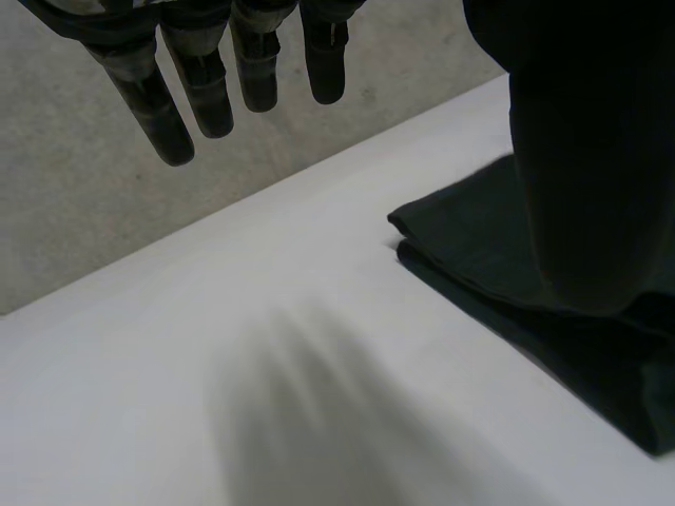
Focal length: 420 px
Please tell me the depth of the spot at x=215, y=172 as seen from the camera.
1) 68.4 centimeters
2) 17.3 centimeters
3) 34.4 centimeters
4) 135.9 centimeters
1
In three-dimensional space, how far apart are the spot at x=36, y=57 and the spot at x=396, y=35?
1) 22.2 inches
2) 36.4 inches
1
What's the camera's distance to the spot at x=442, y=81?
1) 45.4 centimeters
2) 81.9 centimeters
2
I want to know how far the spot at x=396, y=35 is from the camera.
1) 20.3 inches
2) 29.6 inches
2
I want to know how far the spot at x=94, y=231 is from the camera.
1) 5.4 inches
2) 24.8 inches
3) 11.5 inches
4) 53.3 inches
2
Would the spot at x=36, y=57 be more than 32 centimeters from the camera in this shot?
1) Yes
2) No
1
